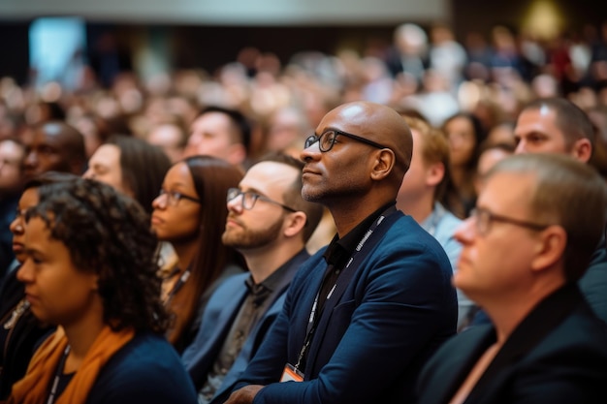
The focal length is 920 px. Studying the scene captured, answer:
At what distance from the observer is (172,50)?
18312 millimetres

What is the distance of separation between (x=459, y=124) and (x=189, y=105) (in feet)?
16.2

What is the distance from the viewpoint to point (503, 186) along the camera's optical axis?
2086 mm

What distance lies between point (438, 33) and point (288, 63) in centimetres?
612

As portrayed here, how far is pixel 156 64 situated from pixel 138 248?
1647 cm

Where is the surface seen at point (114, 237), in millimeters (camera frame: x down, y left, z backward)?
(97, 510, -2480)

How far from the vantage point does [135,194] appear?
4.80 meters

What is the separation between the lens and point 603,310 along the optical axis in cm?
281

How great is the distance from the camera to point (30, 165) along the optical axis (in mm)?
5266

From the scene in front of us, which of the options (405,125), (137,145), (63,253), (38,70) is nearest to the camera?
(63,253)

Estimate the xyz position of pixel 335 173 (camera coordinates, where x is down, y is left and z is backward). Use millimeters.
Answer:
(-87, -100, -2824)

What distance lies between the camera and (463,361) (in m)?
2.15

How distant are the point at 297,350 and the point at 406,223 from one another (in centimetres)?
52

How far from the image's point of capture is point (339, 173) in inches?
111

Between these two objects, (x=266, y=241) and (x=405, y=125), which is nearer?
(x=405, y=125)

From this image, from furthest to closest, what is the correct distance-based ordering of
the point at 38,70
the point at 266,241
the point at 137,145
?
the point at 38,70 > the point at 137,145 > the point at 266,241

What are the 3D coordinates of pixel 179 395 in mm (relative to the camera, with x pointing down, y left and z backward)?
(502, 320, -2375)

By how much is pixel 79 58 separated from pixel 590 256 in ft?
46.5

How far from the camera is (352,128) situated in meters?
2.85

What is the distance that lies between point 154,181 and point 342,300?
2428 millimetres

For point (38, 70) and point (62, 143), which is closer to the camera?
point (62, 143)

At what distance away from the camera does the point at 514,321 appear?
6.81ft

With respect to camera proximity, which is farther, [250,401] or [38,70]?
[38,70]
